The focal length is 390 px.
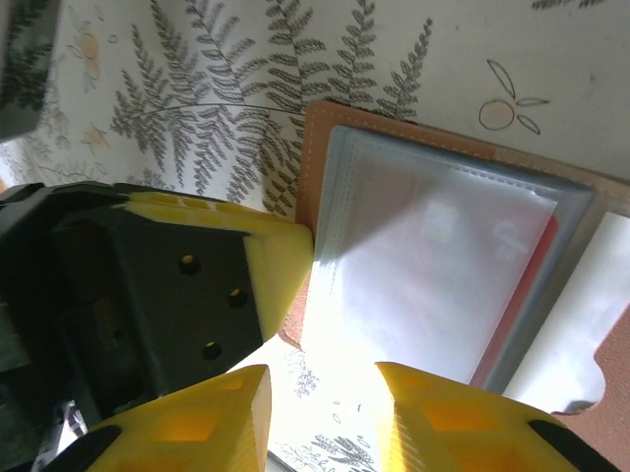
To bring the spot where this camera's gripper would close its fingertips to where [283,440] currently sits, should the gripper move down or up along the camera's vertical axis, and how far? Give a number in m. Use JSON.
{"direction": "down", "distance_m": 0.076}

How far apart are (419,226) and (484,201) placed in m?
0.02

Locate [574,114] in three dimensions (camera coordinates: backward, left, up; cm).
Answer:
(-9.2, -6.2, 2.9)

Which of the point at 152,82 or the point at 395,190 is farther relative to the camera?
the point at 152,82

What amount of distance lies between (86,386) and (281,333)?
8.5 cm

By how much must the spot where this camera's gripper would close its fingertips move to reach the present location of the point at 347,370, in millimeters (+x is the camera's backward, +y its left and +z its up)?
(-55, -10, -16)

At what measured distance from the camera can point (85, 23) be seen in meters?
0.17

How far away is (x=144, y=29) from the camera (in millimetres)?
156

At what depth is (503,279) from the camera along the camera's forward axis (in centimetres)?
10.1

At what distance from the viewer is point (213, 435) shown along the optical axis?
0.06m

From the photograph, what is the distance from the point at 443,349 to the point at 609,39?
0.09 m

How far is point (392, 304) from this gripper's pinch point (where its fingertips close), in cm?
4.0

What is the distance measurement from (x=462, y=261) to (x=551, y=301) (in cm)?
2.5

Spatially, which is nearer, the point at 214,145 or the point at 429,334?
the point at 429,334

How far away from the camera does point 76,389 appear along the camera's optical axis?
102mm

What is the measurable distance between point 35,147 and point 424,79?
0.808 feet

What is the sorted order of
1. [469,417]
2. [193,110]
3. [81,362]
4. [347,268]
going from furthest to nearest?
[193,110]
[347,268]
[81,362]
[469,417]

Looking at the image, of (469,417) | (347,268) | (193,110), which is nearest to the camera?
(469,417)

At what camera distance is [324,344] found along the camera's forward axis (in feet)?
0.51

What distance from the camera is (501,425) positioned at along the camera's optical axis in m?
0.06

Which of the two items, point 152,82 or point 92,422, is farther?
point 152,82

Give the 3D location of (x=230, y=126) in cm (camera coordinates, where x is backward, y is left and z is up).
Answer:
(-15.0, 3.4, 4.3)

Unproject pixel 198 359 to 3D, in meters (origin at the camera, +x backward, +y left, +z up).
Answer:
(-0.110, 0.035, -0.036)

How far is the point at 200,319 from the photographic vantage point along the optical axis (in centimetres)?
10.7

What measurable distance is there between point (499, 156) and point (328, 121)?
0.175ft

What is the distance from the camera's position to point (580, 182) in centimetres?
9.5

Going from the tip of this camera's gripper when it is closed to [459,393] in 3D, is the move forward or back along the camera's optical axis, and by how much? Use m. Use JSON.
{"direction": "back", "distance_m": 0.021}
